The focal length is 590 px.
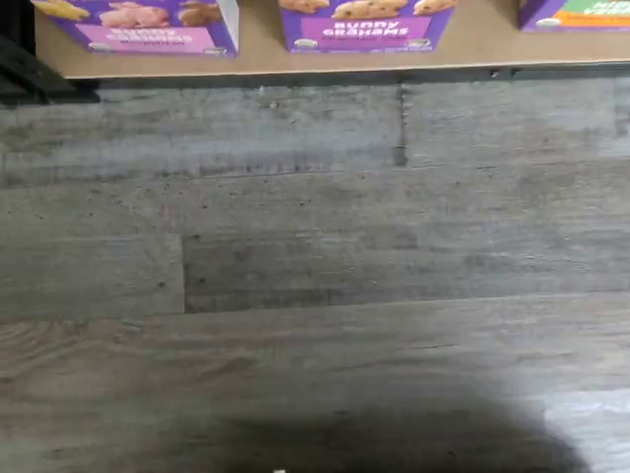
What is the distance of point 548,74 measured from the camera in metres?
0.625

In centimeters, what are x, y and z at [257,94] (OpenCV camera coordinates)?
(-7.0, -16.3, 63.3)

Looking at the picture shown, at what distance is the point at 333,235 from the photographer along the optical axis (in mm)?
624

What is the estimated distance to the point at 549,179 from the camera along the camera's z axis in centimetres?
62.6

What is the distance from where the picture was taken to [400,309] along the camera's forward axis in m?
0.620

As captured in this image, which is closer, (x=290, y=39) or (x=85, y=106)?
(x=290, y=39)

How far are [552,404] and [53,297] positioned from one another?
0.530m

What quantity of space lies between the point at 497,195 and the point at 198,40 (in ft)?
1.098

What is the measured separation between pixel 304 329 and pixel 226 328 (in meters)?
0.082

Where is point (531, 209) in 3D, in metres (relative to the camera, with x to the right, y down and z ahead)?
(0.218, -0.039, 0.625)

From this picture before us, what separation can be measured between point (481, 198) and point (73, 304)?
0.442m

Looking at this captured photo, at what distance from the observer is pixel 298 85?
63.1 centimetres

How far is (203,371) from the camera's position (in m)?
0.621

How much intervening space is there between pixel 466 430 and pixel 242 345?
24.7cm

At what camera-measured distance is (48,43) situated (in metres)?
0.561

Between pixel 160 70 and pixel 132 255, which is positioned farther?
pixel 132 255

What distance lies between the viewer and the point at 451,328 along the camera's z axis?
24.35 inches

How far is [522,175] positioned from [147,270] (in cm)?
40.6

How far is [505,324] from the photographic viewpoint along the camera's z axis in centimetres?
61.8

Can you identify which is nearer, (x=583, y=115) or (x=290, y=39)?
(x=290, y=39)

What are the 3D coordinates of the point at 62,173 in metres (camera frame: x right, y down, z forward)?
(-0.275, -0.077, 0.631)
